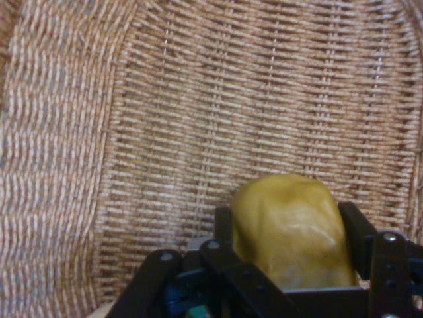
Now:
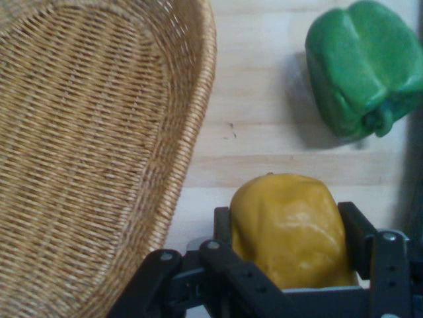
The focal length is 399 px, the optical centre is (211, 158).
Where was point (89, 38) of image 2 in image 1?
out of view
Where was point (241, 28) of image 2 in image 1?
out of view
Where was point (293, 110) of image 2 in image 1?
out of view
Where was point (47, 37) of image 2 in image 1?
[222, 3]
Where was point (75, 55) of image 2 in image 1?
[270, 27]
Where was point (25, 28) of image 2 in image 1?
out of view
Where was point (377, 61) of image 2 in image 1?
out of view
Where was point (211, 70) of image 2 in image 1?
out of view
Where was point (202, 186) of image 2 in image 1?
out of view
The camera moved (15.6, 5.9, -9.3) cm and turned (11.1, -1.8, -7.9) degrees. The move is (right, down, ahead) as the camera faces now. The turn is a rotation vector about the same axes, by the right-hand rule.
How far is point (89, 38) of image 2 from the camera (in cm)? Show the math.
In image 1: out of view, so can't triangulate
Depth by eye: about 32.6 cm
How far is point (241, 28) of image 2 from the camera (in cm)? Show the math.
In image 1: out of view, so can't triangulate
Depth by eye: about 31.9 cm
